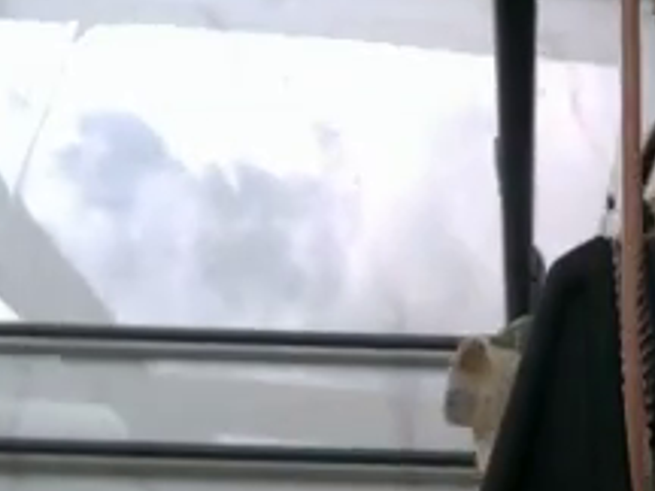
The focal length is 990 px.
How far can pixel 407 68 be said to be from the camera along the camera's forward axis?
1341mm

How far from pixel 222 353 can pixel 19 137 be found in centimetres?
42.2

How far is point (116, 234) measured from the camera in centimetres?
129.7

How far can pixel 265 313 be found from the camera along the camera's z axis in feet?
3.982

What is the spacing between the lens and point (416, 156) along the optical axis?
1.277 metres

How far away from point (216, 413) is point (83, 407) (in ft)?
0.505

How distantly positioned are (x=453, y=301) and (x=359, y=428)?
18.9cm

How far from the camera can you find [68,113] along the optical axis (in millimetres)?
1396

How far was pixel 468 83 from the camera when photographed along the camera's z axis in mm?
1315

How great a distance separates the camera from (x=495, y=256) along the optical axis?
1195 mm

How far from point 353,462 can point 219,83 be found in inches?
22.14

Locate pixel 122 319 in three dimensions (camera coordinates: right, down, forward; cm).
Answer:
(-23.1, 9.0, 124.3)

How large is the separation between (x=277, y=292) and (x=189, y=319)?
4.22 inches

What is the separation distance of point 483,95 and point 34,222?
58.8cm

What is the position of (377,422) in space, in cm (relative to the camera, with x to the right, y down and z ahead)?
(6.2, 20.1, 112.4)

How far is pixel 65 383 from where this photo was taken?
3.997 ft

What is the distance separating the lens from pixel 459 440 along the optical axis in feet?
3.578

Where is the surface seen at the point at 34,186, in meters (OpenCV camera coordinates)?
(-0.355, -0.073, 1.351)
